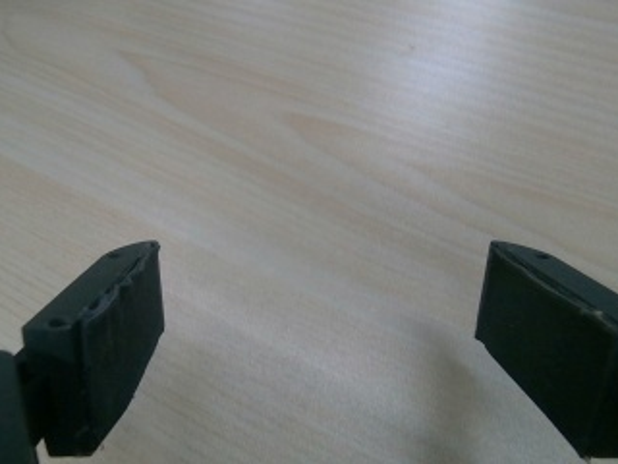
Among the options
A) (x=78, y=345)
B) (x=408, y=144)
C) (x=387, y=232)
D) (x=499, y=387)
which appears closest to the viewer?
(x=78, y=345)

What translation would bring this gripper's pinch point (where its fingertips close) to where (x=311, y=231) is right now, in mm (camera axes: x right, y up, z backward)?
(-1, 7, -25)

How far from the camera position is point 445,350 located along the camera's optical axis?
0.119 m

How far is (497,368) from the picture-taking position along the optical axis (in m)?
0.118

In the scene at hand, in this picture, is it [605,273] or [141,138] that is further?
[141,138]

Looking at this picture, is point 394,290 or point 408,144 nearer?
point 394,290

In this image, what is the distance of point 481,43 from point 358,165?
0.094 metres

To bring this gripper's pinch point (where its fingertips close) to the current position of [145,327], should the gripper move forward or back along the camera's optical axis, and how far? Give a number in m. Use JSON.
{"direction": "back", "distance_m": 0.031}

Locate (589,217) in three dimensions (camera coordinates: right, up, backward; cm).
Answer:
(9.3, 0.5, -14.5)

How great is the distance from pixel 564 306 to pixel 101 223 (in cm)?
12.9

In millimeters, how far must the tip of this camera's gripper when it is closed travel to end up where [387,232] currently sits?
36

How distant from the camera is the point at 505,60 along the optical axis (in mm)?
187

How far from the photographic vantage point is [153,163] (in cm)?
14.9

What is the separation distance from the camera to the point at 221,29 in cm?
19.2

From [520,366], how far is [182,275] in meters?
0.092

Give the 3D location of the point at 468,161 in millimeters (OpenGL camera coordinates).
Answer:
(57, 26, -156)

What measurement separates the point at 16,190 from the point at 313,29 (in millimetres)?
142

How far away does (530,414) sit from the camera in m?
0.112

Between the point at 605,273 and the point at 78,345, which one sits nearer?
the point at 78,345

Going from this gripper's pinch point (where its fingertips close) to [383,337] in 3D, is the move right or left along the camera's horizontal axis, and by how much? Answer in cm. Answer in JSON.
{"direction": "right", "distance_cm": 2.0}

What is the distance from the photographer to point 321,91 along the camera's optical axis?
0.564 feet

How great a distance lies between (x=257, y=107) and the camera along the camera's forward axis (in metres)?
0.166

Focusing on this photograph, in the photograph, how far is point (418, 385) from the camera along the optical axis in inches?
4.49

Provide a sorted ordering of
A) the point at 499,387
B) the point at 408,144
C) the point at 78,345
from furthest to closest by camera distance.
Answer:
the point at 408,144, the point at 499,387, the point at 78,345

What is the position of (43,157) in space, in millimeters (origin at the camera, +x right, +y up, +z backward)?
(-98, 28, -148)

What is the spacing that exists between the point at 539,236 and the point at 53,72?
20.1cm

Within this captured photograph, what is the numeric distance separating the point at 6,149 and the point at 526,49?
22.0 centimetres
